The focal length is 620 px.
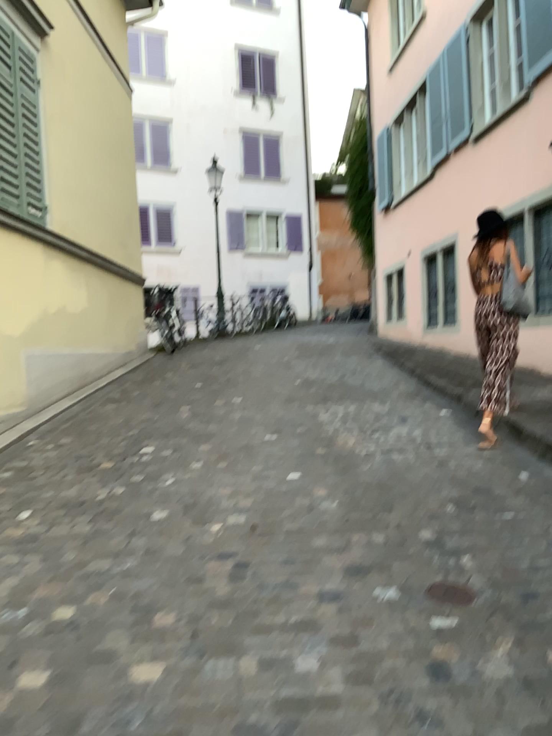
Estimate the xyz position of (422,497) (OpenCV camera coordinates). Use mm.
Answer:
(818, 761, 3406)

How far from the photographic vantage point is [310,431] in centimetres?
484

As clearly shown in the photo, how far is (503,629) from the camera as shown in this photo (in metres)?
2.19

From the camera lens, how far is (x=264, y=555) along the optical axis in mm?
2773

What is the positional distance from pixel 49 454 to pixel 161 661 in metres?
2.65

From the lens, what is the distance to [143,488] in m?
3.64

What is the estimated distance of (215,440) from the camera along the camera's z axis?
15.3ft

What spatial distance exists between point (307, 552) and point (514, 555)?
912 millimetres

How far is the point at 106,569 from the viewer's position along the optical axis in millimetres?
2668

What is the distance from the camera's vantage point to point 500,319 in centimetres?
449

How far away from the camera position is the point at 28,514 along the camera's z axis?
3.29 metres

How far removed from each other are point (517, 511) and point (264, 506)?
1.31 metres

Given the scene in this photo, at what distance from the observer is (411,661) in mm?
2027

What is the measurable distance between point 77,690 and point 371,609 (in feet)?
3.50

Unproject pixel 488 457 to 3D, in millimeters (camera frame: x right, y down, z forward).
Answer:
(1397, 635, 4020)

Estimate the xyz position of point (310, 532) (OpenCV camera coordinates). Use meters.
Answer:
(0.17, 0.84, 3.00)

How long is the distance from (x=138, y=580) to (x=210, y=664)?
0.65 meters
